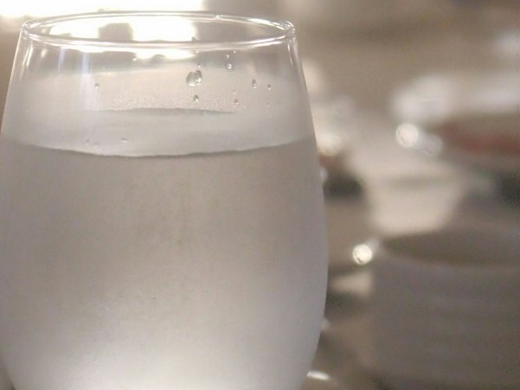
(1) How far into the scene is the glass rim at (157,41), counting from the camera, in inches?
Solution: ~22.2 inches
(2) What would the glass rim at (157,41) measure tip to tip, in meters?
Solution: ~0.061 meters
